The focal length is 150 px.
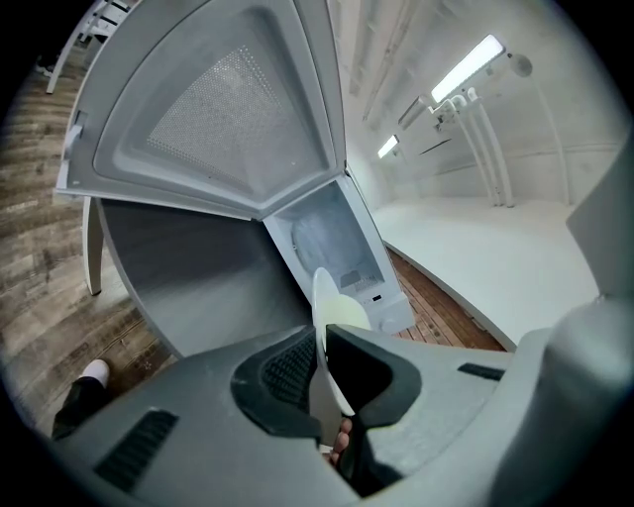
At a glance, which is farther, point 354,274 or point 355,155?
point 355,155

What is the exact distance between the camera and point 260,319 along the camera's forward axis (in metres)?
0.232

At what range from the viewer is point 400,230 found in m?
2.108

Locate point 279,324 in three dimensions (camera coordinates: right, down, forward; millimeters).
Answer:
(-74, 141, 270)

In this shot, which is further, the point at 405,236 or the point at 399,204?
the point at 399,204

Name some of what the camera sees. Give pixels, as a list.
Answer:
- plate (331, 308)

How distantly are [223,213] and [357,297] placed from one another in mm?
362

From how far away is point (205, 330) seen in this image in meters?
0.139

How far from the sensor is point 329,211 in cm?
60.6

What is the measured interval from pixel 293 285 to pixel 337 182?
0.288 metres

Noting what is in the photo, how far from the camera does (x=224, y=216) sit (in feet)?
0.852

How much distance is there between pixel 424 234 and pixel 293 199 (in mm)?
1855

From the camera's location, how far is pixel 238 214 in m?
0.277

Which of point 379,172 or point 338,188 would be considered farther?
point 379,172

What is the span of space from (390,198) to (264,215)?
5.263 m

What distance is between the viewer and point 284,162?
0.215m

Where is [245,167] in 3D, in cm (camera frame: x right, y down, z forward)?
(-10.3, -11.9, 18.5)

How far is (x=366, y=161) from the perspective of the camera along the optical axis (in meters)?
4.344
